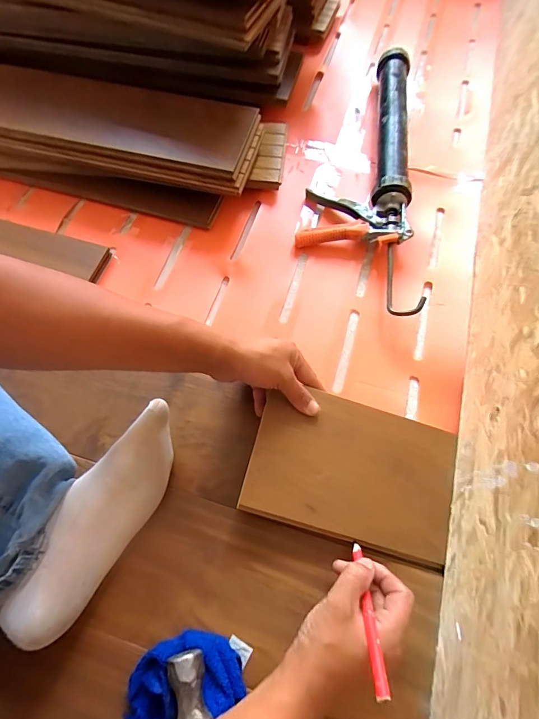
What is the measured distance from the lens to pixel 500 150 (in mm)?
576

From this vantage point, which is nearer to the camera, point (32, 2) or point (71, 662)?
point (71, 662)

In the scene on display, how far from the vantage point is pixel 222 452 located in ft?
1.50

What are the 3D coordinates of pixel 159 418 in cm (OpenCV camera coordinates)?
(-12.4, 6.6, 41.7)

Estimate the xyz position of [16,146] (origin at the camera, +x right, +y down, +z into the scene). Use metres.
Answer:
(-0.416, -0.351, 0.606)

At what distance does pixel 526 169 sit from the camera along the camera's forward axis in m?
0.47

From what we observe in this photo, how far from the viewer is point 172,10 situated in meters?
0.56

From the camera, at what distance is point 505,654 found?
0.923 ft

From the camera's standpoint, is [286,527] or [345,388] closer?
[286,527]

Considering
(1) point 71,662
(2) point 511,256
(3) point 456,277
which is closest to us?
(1) point 71,662

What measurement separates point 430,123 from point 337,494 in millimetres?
772

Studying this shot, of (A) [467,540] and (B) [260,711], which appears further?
(A) [467,540]

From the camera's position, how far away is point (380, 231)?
0.57 meters

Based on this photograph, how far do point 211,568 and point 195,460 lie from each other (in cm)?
12.0

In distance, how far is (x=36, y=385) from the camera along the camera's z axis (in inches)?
19.18

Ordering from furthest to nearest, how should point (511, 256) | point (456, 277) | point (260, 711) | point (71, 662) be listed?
point (456, 277), point (511, 256), point (71, 662), point (260, 711)

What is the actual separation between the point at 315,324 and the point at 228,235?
8.39 inches

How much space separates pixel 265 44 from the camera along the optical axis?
629mm

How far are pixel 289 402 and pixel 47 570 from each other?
0.29m

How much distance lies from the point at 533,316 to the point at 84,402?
1.743 feet

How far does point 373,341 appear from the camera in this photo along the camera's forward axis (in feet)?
1.77

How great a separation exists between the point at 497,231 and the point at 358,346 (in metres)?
0.25

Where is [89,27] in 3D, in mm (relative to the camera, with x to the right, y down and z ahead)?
(-306, -564, 626)
